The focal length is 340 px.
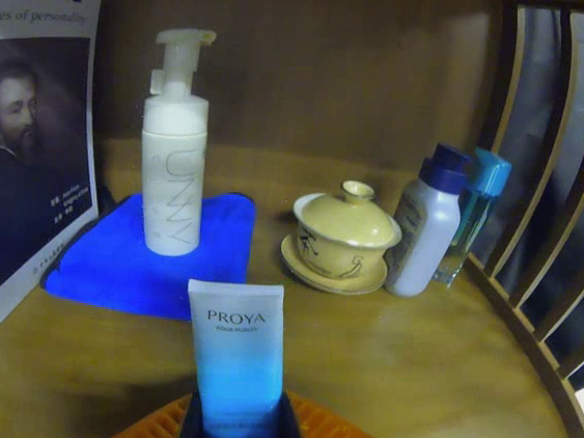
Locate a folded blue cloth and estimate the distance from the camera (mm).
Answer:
(107, 266), 195 mm

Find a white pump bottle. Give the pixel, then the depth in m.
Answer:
(172, 168), 0.196 m

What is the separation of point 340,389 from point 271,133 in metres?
0.24

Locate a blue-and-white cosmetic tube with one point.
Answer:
(237, 386)

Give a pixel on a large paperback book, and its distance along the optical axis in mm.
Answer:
[3,148], 135 mm

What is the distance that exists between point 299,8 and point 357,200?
0.20 metres

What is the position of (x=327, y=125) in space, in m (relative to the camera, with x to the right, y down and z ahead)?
(0.035, -0.101, 0.307)

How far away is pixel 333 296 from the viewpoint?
24.7cm

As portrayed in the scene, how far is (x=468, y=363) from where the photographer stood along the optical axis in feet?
0.66

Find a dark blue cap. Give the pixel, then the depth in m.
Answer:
(442,172), 0.220 m

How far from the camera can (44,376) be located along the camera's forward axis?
126 millimetres

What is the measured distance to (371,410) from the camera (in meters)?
0.16

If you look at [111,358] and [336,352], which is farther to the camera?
[336,352]

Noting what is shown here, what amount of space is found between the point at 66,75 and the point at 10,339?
0.20m

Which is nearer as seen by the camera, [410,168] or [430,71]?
[430,71]

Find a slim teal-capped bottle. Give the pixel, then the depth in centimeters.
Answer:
(476, 203), 26.2 centimeters

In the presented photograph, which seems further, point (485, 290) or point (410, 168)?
point (410, 168)

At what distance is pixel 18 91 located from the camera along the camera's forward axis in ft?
0.43

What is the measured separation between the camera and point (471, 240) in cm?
28.0

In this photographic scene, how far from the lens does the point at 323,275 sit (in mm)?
240

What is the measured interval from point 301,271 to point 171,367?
12.0cm

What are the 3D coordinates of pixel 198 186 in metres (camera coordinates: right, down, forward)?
(-0.061, -0.026, 0.218)

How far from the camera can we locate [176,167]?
0.645 feet
